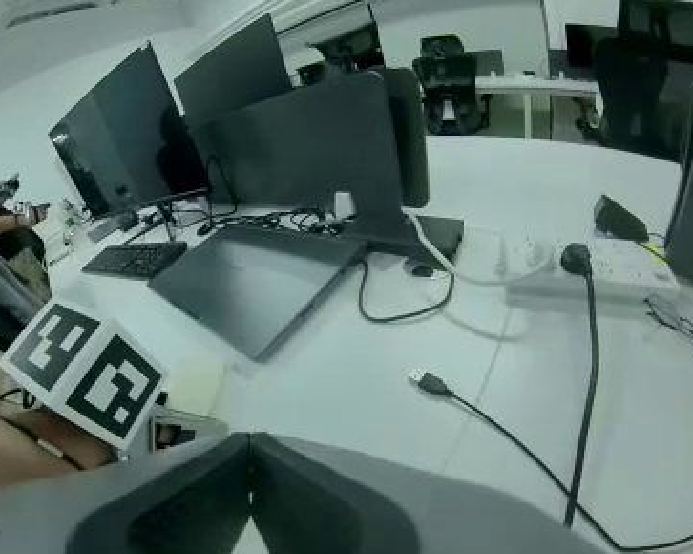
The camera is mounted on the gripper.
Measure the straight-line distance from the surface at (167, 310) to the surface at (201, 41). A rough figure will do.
About 5349 mm
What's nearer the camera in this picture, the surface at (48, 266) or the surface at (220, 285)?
The surface at (220, 285)
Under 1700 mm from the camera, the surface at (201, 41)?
No
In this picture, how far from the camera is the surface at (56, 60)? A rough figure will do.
About 1957 mm
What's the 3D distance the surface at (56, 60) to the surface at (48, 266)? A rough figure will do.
About 3755 mm
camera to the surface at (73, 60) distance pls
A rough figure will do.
About 2147 mm
